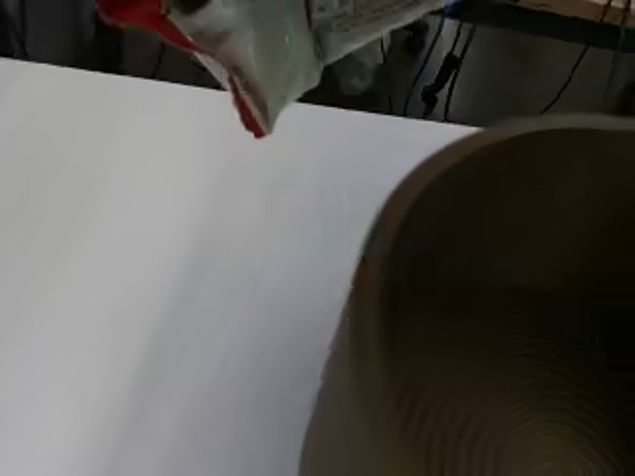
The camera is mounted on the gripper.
Tell me how far into the scene pixel (26,312) sits, measured from the camera.

Pixel (26,312) sits about 0.348 meters away.

how far between pixel (262,139) and pixel (219,350)

Straight line: 0.185 meters.

Guess how far pixel (262,139) is from the lens.

About 0.467 meters from the camera.

is the camera less than 0.2 meters away from pixel (118,225)
Reply YES or NO.

NO

What's the camera depth reading for pixel (199,116)?

Maybe 0.475 meters.

distance camera pixel (219,350)

It's 0.349 meters away.

How far into the scene is pixel (70,443), counting from the camera?

The depth is 0.305 meters.

What's the depth of pixel (76,407) in this frame?

Pixel (76,407) sits about 0.317 meters away.

